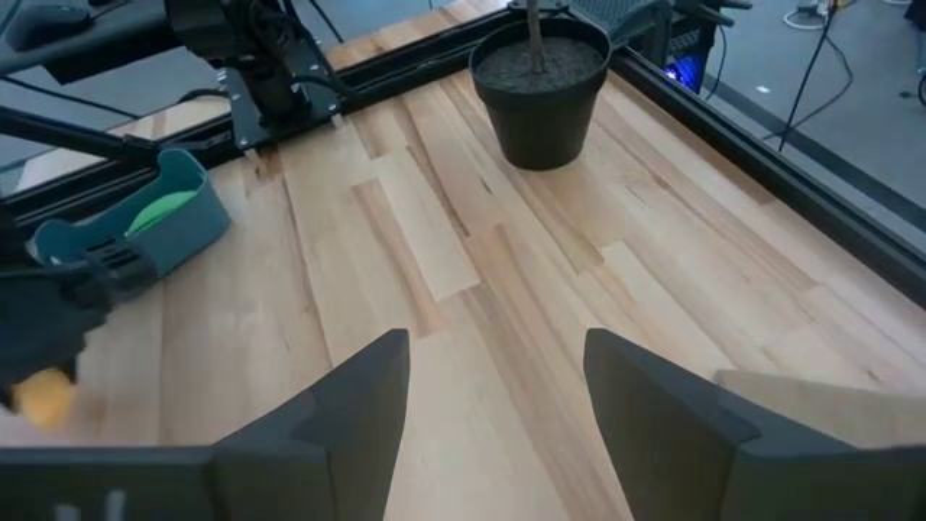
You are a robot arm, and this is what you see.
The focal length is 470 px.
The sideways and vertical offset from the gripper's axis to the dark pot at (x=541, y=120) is 58 millimetres right and 30 millimetres up.
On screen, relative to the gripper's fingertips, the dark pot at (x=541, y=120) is higher.
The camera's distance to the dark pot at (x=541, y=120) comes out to 393 millimetres.
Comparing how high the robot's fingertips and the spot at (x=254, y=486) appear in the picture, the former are higher.
